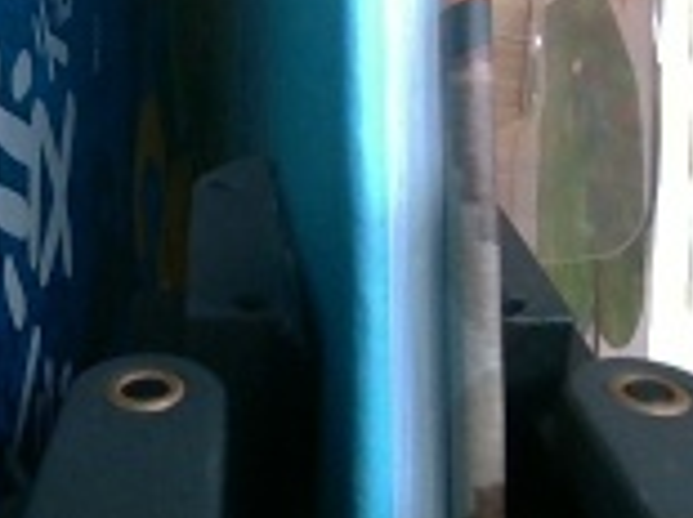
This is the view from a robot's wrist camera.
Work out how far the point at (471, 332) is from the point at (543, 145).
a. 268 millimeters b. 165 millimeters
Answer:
a
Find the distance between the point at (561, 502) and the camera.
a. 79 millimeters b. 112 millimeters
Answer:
a
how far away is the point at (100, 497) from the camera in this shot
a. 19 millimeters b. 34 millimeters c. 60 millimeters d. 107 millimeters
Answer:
c
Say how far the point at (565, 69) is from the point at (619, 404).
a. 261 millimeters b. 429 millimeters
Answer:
a
